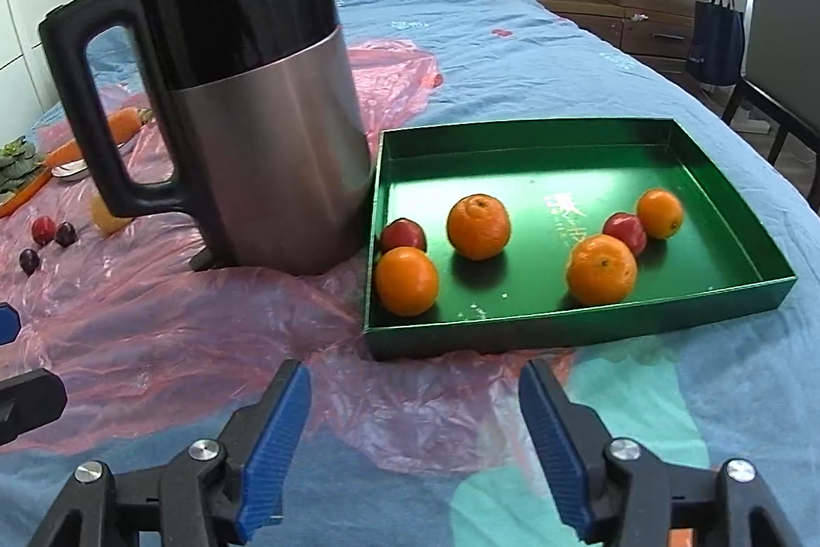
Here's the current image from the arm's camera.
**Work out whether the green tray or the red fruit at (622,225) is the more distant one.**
The green tray.

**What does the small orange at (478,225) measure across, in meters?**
~0.043 m.

